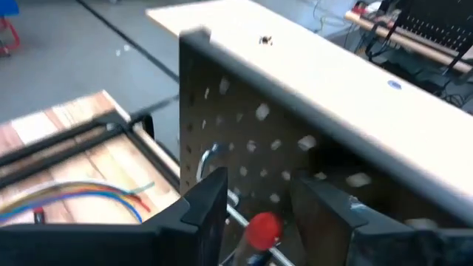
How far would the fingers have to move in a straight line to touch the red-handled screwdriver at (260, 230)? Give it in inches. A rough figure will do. That's about 1 inch.
